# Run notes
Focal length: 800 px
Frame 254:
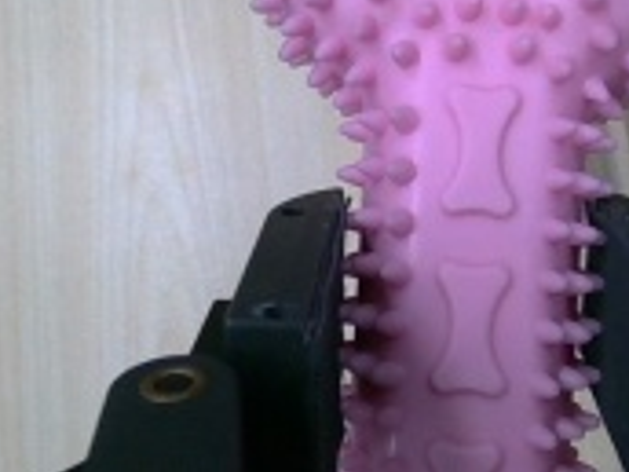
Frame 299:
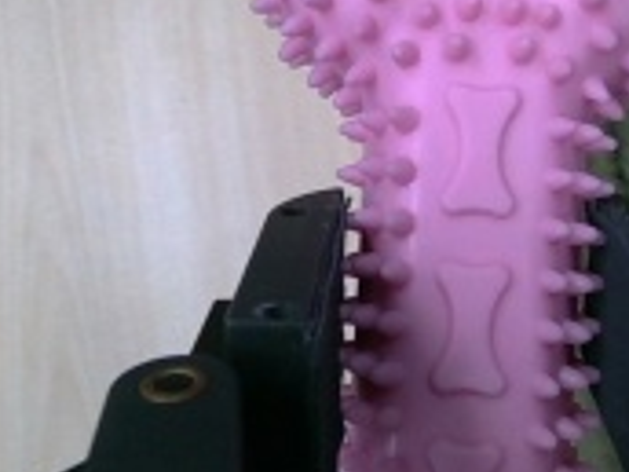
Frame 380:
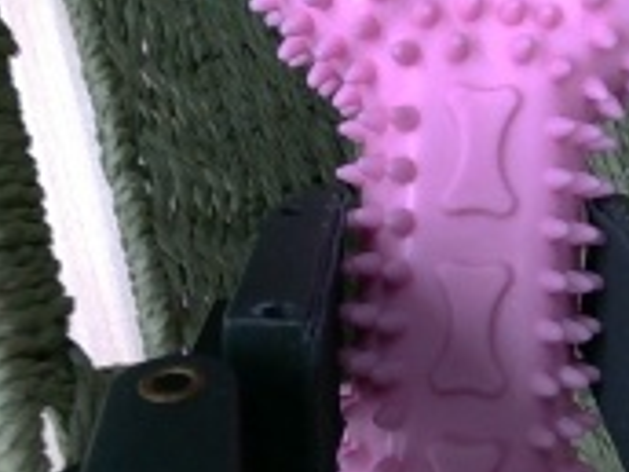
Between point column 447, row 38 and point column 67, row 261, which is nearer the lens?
Point column 447, row 38.

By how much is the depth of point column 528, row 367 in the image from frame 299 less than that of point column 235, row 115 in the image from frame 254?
18.5 centimetres.

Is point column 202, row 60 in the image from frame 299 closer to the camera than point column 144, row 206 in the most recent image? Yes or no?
No.

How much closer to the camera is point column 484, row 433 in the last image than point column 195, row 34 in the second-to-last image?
22.9 centimetres.

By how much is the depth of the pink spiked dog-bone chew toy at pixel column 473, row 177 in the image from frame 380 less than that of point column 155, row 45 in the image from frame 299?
23.1 centimetres.

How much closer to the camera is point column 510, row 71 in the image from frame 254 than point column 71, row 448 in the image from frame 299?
21.3 centimetres.

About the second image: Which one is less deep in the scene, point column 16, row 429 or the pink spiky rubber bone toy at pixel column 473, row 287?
The pink spiky rubber bone toy at pixel column 473, row 287.

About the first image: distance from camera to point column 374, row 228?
8.3 centimetres.

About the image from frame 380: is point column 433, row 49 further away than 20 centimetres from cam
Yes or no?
No.

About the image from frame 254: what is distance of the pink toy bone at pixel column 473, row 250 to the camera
8.0 centimetres.

